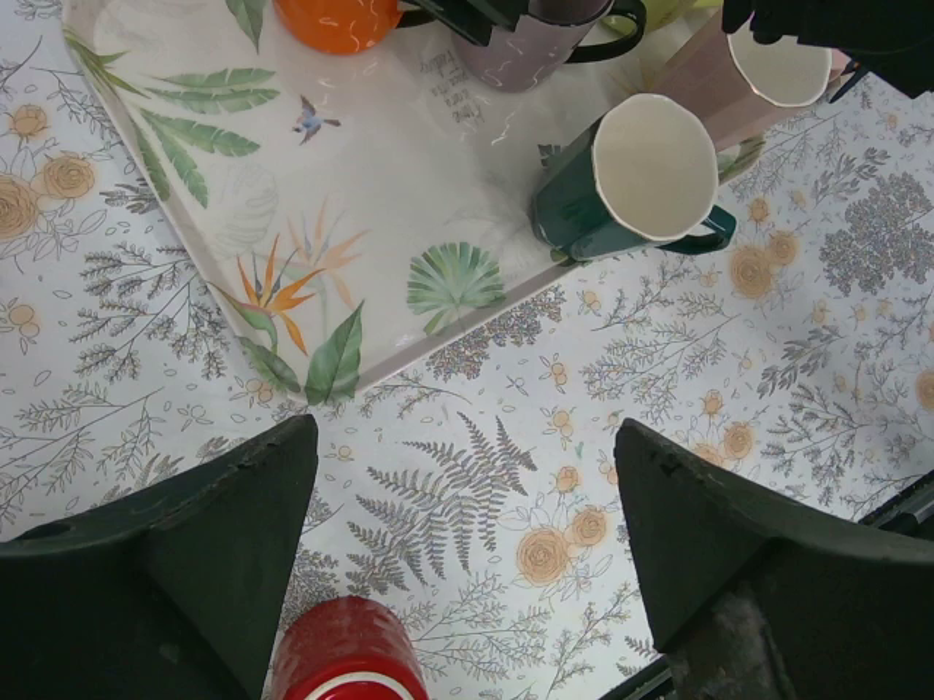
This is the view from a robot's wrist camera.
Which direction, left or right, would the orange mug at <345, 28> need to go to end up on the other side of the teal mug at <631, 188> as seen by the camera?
Right.

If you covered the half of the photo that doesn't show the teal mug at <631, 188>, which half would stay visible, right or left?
Right.

